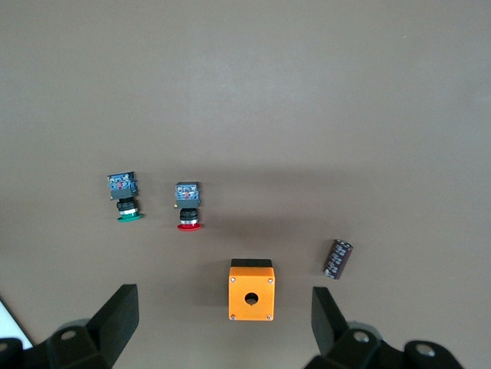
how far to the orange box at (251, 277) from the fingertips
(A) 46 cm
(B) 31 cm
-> B
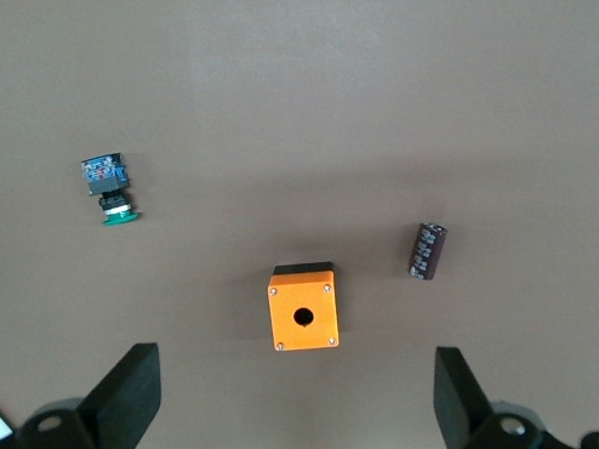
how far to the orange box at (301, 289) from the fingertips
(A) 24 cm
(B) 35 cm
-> B
